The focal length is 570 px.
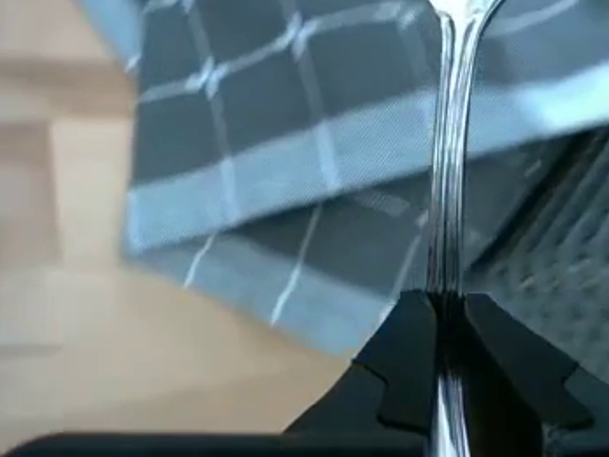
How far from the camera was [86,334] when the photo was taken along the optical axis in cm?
18.9

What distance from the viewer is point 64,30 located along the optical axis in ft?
0.649

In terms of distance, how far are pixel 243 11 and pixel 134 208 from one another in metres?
0.075

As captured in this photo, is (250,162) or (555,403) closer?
(555,403)

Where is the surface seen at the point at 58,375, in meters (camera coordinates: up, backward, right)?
(-0.045, -0.186, -0.075)

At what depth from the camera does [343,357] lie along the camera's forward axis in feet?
0.681

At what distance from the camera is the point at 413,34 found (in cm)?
18.6

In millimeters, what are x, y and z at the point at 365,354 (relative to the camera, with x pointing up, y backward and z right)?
(-17, -77, 9)

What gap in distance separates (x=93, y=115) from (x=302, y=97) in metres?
0.070

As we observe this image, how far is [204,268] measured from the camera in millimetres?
198

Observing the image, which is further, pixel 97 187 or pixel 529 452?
pixel 97 187

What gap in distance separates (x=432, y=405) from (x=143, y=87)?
0.166 m

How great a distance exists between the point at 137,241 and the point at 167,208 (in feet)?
0.048

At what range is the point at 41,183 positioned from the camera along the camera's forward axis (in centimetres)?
19.1

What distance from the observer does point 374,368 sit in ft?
0.237

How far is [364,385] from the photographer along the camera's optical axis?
0.222 feet

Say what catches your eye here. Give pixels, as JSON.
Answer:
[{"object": "silver fork", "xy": [451, 94]}]

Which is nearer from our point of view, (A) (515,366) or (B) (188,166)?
(A) (515,366)
